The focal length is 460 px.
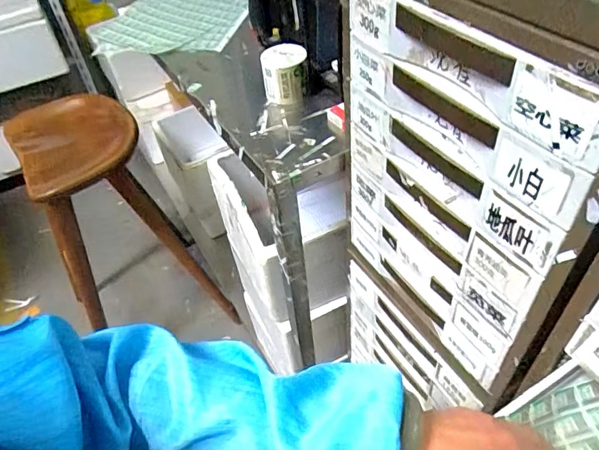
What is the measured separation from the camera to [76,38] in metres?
2.088

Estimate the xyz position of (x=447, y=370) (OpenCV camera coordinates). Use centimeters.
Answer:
(19.0, 18.8, 59.7)

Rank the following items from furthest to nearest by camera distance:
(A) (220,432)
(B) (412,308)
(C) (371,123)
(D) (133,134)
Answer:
1. (D) (133,134)
2. (B) (412,308)
3. (C) (371,123)
4. (A) (220,432)

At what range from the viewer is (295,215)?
0.638 m

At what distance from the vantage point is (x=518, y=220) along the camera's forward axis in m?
0.369

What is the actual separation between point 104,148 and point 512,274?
3.408ft

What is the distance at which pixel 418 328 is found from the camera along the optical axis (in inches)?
24.45

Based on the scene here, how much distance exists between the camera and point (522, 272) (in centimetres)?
39.3

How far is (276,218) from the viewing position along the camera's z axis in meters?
0.630

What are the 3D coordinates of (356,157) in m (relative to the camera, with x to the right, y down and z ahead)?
(0.071, -0.084, 0.576)

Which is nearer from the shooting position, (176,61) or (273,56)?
(273,56)

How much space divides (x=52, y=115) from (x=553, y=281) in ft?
3.912

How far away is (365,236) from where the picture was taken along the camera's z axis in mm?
634

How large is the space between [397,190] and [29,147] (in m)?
0.997

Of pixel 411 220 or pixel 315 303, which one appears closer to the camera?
pixel 411 220

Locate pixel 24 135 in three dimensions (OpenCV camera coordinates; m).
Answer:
(-0.694, -0.226, 1.168)

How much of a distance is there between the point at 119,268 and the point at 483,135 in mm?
1613

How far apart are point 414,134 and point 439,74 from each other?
7.4 centimetres

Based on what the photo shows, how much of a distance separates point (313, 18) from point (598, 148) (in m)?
0.540

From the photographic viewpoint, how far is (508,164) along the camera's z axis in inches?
13.99

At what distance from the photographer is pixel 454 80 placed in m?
0.391

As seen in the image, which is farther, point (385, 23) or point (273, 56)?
point (273, 56)

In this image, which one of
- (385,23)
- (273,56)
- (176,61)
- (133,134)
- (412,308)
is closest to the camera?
(385,23)
